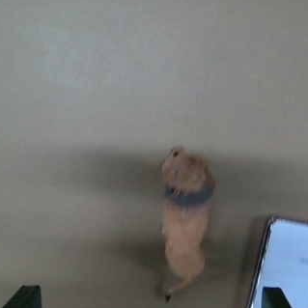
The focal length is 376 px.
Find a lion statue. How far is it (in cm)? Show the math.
Pixel: (184, 220)
Opposite edges: (163, 221), (208, 220)
Span in the image = √((208 - 163)² + (221 - 220)²) = 45 px
Physical span ≈ 3.0 cm
Distance = focal length × physical span / span in the image = 376 × 3.0 / 45 = 25.1 cm
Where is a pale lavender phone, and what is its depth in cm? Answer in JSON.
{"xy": [307, 276], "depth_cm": 29.9}
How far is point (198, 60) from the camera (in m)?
0.283
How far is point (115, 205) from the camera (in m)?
0.293
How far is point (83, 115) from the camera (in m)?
0.283
